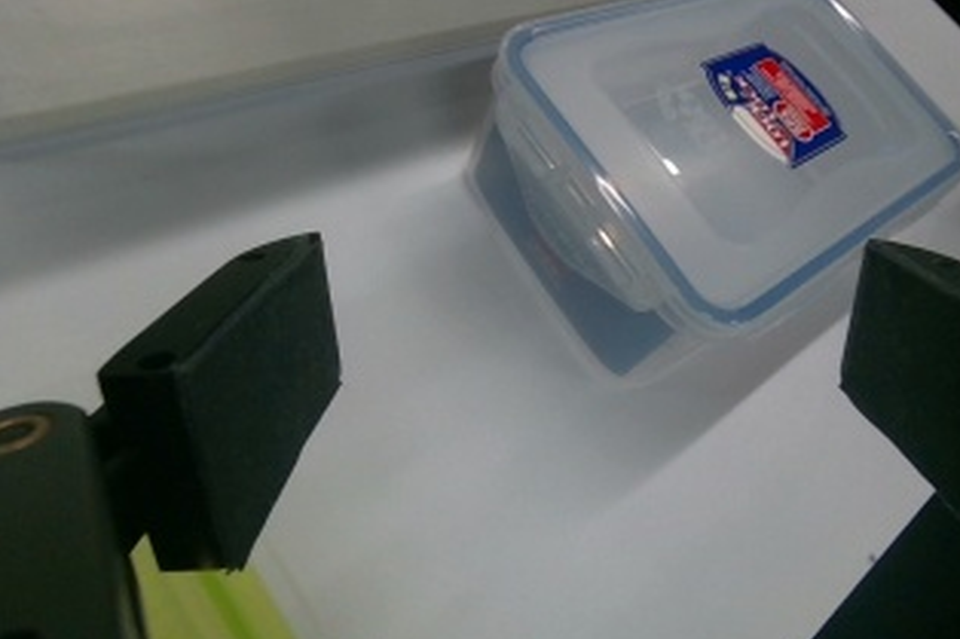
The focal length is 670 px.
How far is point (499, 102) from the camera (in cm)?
21.4
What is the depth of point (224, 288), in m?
0.084
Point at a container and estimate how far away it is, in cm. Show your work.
Position in the image: (729, 142)
Opposite edges: (606, 7), (820, 278)
Apparent size = √((820 - 606)² + (278 - 7)²) = 345 px
Actual size ≈ 12.0 cm
Depth = focal length · actual size / apparent size = 670 · 12.0 / 345 = 23.3 cm
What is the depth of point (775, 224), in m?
0.215
